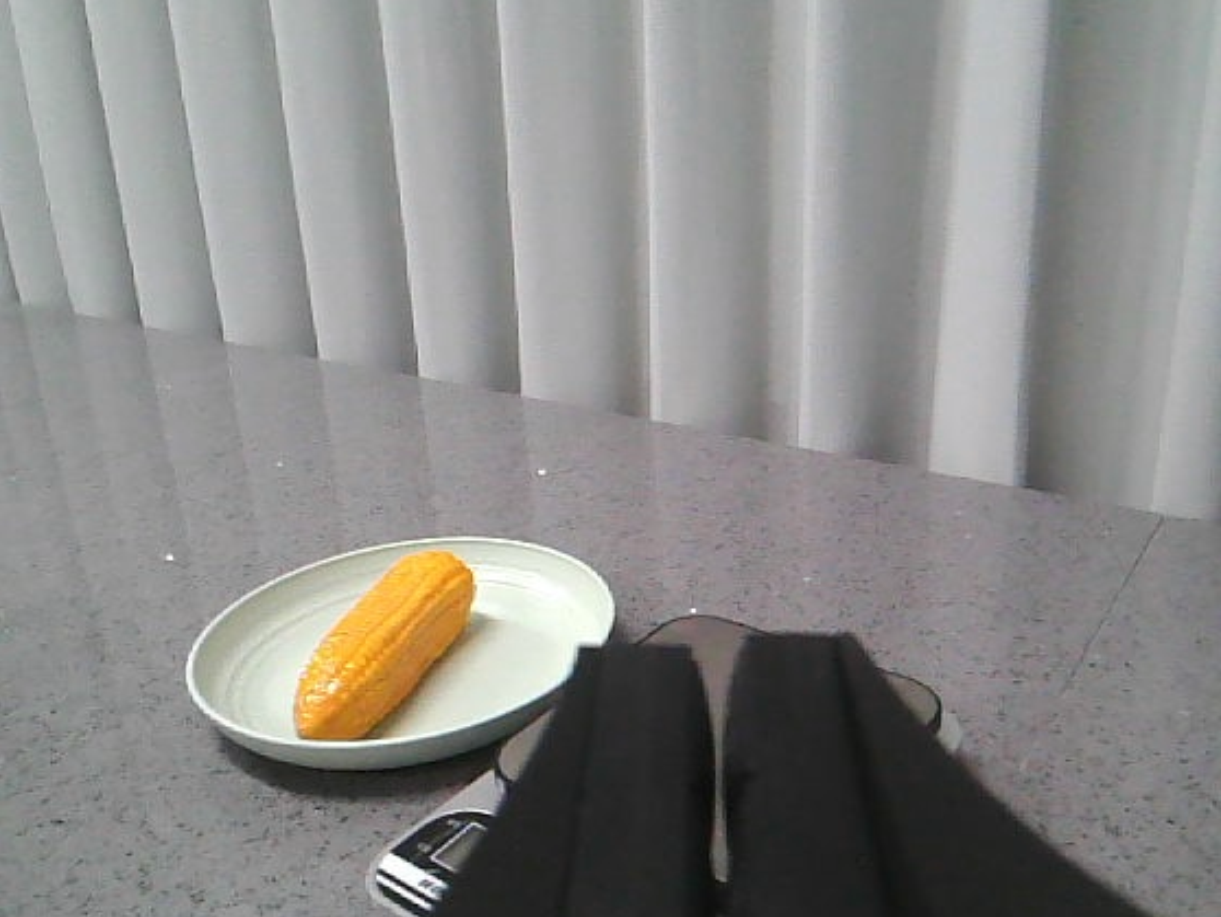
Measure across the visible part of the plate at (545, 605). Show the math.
Physical size ≈ 19.1 cm
Opposite edges: (193, 695), (614, 611)
Size in the image = √((614 - 193)² + (695 - 611)²) = 429 px
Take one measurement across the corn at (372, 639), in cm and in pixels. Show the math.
Physical size ≈ 4.6 cm
Opposite edges: (346, 613), (416, 683)
Size in the image = √((416 - 346)² + (683 - 613)²) = 99 px
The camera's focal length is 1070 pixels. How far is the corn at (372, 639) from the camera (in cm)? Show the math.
Depth = focal length × physical size / size in the image = 1070 × 4.6 / 99 = 49.7 cm
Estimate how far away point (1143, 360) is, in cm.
69.7
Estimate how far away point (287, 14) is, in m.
1.006
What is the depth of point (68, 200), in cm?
121.8
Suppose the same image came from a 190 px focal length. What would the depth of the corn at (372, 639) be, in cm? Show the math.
Depth = focal length × physical size / size in the image = 190 × 4.6 / 99 = 8.8 cm
